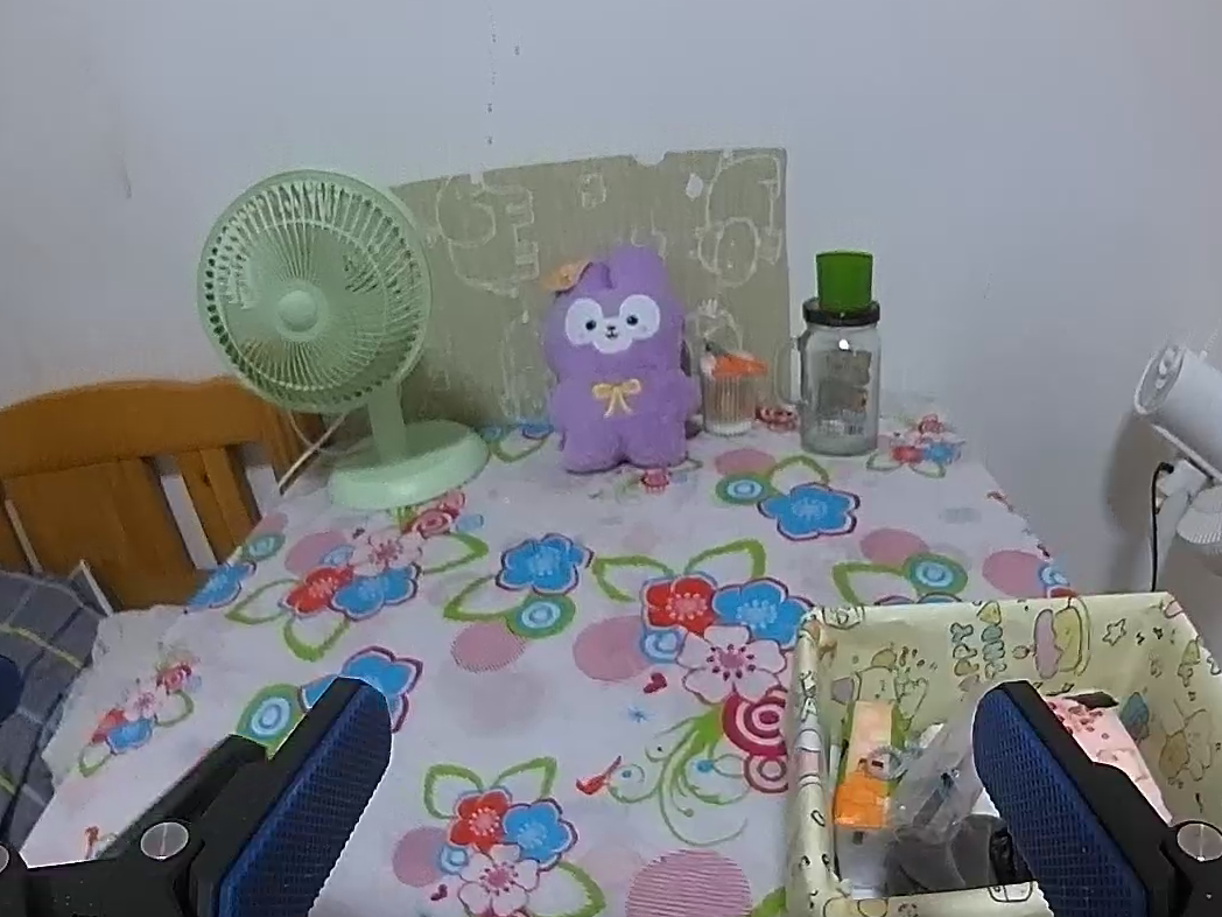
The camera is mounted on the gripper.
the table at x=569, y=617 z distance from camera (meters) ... 0.489
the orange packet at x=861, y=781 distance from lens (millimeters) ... 274
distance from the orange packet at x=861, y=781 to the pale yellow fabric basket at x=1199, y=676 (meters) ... 0.166
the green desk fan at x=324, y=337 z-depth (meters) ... 0.529
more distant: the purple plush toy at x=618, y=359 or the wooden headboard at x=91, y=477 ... wooden headboard
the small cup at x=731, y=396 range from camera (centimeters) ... 71.4
